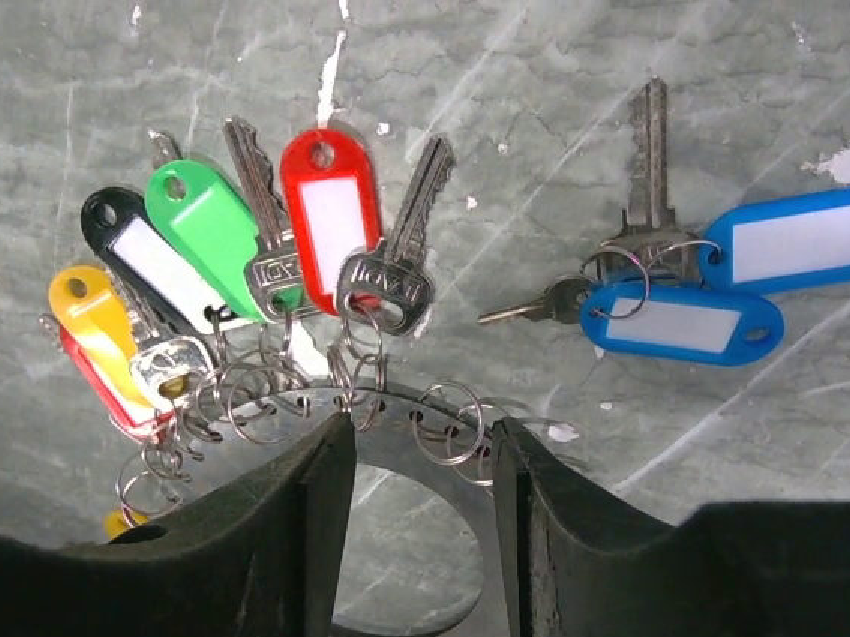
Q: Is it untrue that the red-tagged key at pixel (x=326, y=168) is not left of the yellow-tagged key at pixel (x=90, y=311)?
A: no
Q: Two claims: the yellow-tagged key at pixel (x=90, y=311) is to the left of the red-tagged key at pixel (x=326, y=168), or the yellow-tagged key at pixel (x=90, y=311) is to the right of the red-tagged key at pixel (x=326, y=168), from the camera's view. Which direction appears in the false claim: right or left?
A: right
